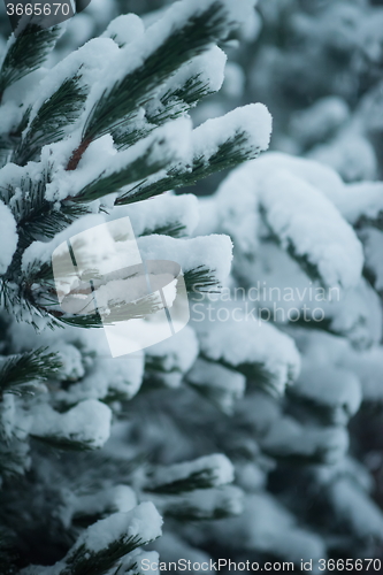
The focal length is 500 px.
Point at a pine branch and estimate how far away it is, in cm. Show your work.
Pixel: (196, 170)
Edge pixels: (116, 204), (252, 145)
Apparent size = sqrt((252 - 116)^2 + (204 - 145)^2) = 148 px
Actual size: about 13.0 cm
Depth = focal length * actual size / apparent size = 500 * 13.0 / 148 = 43.9 cm
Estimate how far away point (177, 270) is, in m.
0.440
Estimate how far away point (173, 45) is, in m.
0.362
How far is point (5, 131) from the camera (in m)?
0.538
